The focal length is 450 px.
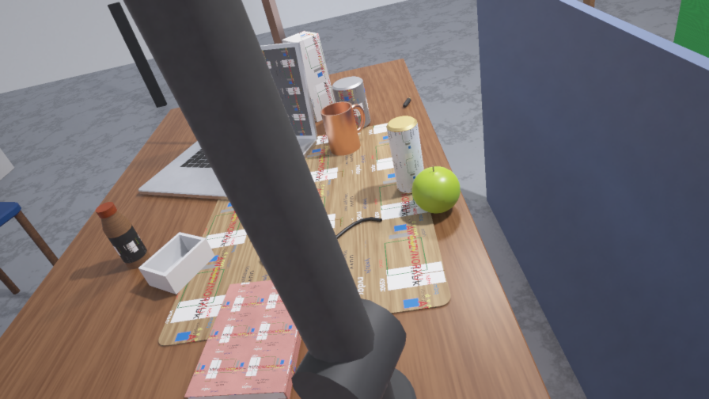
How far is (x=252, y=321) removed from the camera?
62.4 cm

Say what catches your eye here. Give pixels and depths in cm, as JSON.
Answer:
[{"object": "can", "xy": [405, 151], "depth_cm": 77.0}, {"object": "mug", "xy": [342, 127], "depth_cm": 96.0}, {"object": "bottle", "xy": [123, 236], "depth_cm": 77.8}, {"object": "book", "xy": [248, 347], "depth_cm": 58.7}]

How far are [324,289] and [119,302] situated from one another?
0.549 m

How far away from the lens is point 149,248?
861 millimetres

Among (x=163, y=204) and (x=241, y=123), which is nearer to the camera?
(x=241, y=123)

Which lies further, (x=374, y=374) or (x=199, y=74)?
(x=374, y=374)

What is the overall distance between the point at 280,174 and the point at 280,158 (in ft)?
0.034

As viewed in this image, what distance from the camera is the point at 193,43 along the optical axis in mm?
247

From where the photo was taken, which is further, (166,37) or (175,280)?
(175,280)

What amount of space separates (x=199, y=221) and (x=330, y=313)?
0.618 m

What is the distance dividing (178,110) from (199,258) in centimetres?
88.5

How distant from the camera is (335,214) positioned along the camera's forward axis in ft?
2.688

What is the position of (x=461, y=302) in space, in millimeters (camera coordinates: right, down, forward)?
(143, 137, 601)

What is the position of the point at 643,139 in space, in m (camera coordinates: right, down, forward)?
(0.413, -0.085, 0.645)

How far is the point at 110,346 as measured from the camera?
0.669 metres

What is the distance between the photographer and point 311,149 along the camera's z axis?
104.6 cm

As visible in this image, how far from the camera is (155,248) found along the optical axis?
856 millimetres

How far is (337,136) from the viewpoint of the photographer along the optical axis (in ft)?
3.188
